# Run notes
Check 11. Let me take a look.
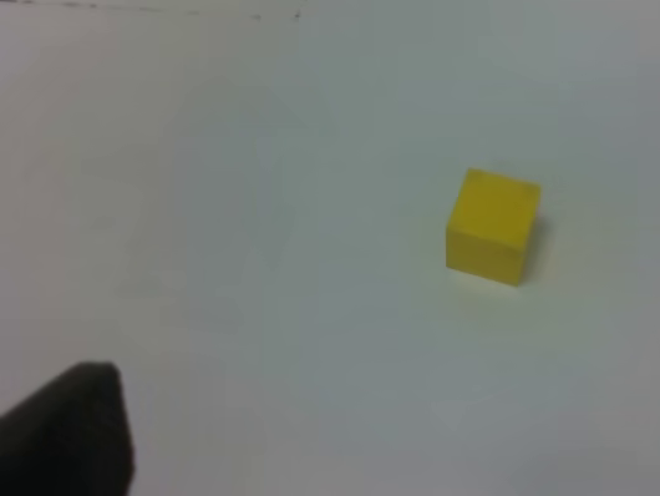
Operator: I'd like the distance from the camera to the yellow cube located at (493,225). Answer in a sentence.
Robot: The range from the camera to the yellow cube located at (493,225) is 37.4cm.
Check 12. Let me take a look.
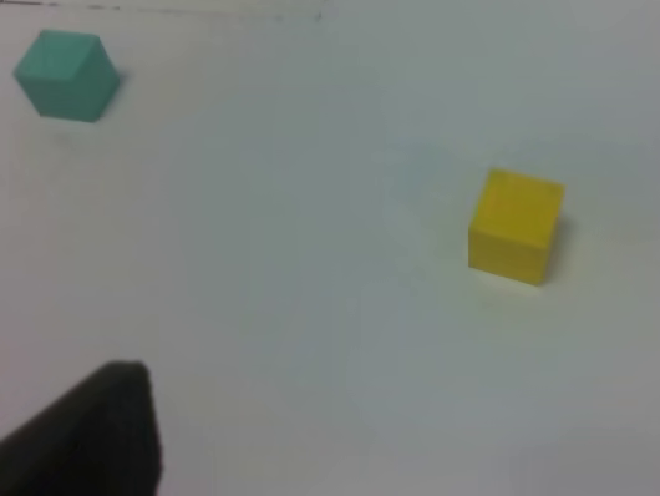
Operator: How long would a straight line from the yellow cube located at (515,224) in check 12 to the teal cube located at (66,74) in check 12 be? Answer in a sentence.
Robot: Measured point to point, the yellow cube located at (515,224) in check 12 and the teal cube located at (66,74) in check 12 are 28.2cm apart.
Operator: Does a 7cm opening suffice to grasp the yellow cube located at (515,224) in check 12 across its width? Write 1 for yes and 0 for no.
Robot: 1
